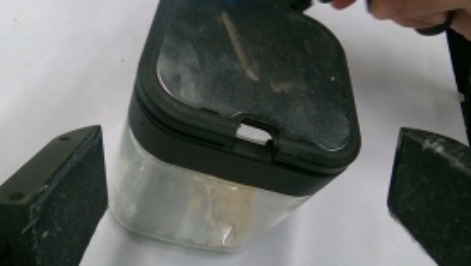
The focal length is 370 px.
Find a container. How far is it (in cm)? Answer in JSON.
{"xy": [274, 86], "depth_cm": 12.8}
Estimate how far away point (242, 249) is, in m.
0.179
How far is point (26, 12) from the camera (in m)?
0.219
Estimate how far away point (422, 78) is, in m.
0.321
